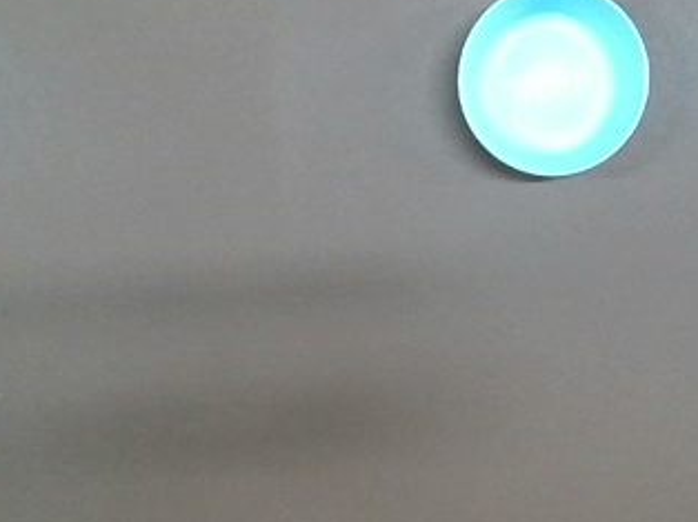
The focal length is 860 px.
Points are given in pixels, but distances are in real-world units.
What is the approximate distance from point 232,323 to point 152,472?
129 millimetres

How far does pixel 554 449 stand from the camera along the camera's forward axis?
0.604 metres

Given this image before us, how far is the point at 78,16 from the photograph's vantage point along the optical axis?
609 mm

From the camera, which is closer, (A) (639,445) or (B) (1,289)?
(A) (639,445)

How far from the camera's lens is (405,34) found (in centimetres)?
58.2

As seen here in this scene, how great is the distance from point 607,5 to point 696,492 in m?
0.347

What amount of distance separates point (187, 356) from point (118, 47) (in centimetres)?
21.8

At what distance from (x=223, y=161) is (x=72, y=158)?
10.6cm

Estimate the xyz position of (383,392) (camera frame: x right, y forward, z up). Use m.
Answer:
(0.026, 0.614, -0.094)

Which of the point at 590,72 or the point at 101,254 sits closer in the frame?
the point at 590,72

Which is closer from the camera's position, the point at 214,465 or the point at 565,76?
the point at 565,76

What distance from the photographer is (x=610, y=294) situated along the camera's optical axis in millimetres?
586

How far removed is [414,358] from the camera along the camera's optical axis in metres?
0.609

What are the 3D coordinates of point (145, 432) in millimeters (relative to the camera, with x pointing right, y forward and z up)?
(-146, 641, -125)

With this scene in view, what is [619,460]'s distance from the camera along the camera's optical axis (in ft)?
1.964

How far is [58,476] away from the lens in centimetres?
65.3

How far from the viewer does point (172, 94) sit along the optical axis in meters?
0.607

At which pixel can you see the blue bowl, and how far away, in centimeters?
(554,78), 57.0 centimeters
